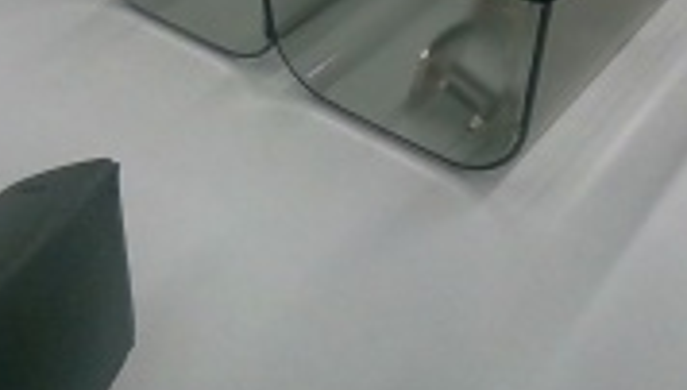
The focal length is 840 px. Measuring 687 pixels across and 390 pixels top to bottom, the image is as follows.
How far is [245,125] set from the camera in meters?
0.18

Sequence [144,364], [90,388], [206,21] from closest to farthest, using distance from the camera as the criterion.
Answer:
[90,388], [144,364], [206,21]

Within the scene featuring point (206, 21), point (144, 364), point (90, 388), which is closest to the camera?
point (90, 388)

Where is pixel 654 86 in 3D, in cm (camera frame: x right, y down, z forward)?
(7.0, -2.4, 18.6)

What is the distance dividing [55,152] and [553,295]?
0.340 feet

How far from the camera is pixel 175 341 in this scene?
0.14 m

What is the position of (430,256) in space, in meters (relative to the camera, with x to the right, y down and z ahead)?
(0.016, 0.011, 0.153)

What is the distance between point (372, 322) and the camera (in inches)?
5.62

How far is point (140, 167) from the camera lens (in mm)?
171

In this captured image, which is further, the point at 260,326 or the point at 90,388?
the point at 260,326

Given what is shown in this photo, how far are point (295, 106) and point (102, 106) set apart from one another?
0.137ft

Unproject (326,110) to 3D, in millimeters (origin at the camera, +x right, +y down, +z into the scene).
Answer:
(-3, -18, 181)

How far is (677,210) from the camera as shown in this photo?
160 millimetres

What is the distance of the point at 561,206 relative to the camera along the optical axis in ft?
0.53

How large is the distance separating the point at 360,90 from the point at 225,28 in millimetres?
38

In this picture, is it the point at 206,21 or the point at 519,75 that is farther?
the point at 206,21

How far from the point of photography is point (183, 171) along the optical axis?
0.17 meters

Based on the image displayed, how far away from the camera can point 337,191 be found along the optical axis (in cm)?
16.5

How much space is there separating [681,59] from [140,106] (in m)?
0.12

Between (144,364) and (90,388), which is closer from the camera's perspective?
(90,388)

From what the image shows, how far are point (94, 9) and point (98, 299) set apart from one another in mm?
139

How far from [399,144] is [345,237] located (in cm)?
2.7

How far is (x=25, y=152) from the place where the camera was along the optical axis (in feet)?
0.57
